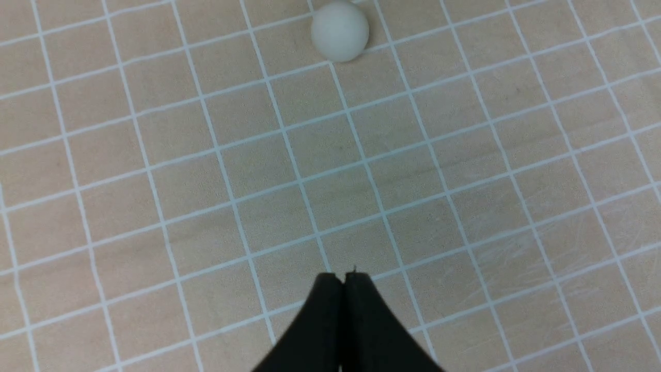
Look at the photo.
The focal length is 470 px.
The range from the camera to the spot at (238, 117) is 33 centimeters.
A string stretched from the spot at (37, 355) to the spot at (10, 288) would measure 5 centimeters.
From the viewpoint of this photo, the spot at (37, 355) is 29 centimeters away.
